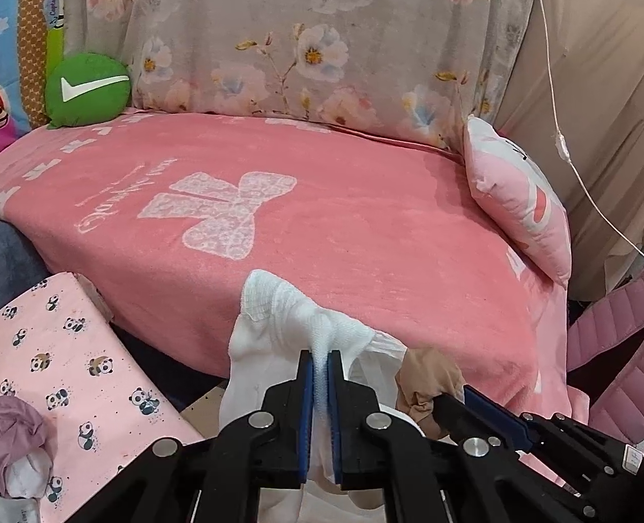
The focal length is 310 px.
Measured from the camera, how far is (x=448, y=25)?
0.601m

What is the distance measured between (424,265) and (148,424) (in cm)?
42.8

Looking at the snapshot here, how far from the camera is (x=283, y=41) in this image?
2.357 ft

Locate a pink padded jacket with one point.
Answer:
(631, 344)

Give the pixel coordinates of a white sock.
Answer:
(280,318)

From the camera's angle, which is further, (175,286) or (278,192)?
(278,192)

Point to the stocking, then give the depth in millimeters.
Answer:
(428, 379), 154 millimeters

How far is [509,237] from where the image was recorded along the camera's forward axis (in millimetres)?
627

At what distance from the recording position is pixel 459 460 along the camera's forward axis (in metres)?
0.060

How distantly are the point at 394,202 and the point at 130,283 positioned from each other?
490mm

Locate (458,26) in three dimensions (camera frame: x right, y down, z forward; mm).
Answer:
(355, -626, 593)

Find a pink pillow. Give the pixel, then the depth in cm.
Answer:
(519, 202), 53.2 cm

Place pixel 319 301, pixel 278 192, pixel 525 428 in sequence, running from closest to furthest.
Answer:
1. pixel 525 428
2. pixel 319 301
3. pixel 278 192

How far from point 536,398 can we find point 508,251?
12.87 inches

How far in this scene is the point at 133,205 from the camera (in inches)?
18.15

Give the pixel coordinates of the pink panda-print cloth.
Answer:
(77, 349)

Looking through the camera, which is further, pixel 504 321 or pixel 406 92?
pixel 406 92

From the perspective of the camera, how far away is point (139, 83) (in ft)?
2.767

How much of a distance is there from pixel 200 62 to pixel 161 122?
0.231 m

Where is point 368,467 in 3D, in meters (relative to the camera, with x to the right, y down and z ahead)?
(0.011, 0.050, 0.064)

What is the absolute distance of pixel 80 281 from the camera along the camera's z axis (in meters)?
0.429

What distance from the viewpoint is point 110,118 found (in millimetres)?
848

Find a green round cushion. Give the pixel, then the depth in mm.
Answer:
(87,90), 733 mm
